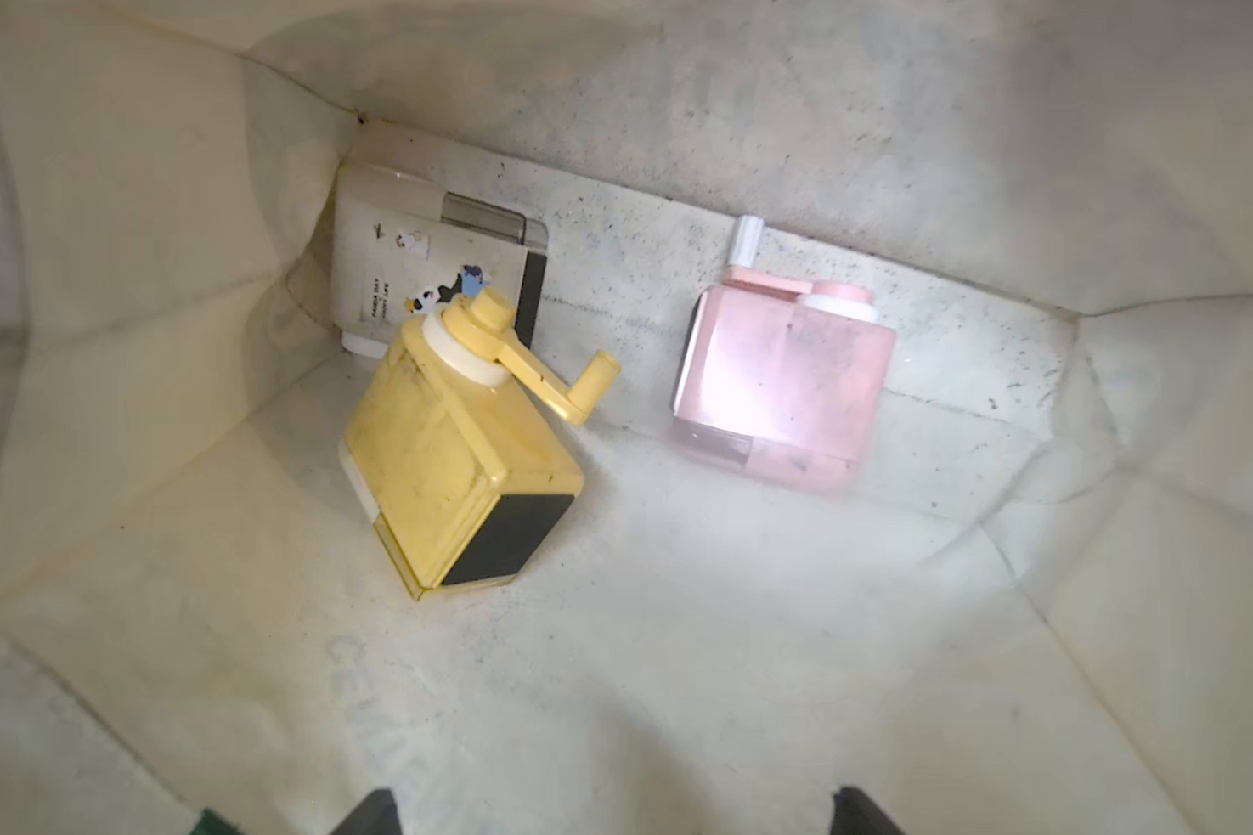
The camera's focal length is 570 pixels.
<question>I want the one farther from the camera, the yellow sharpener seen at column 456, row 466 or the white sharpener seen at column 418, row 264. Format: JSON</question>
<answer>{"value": "white sharpener"}</answer>
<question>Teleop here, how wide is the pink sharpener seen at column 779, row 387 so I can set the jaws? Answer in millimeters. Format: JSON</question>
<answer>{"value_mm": 78}</answer>
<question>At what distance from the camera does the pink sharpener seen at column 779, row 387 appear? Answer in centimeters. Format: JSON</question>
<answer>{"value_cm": 22.4}</answer>
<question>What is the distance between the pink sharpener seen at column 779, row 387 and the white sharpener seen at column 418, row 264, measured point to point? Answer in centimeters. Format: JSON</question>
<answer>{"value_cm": 15.0}</answer>
